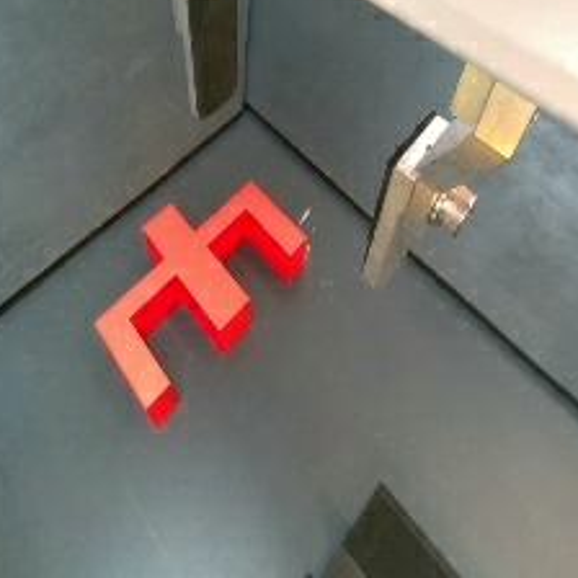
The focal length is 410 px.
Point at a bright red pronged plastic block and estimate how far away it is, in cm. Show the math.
Position in the image: (189, 269)
Opposite edges: (150, 254), (239, 337)
Apparent size = √((239 - 150)² + (337 - 254)²) = 122 px
Actual size ≈ 9.7 cm
Distance from the camera = focal length · actual size / apparent size = 410 · 9.7 / 122 = 32.6 cm
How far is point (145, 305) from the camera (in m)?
0.303
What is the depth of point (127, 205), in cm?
37.6
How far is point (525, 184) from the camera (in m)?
0.307
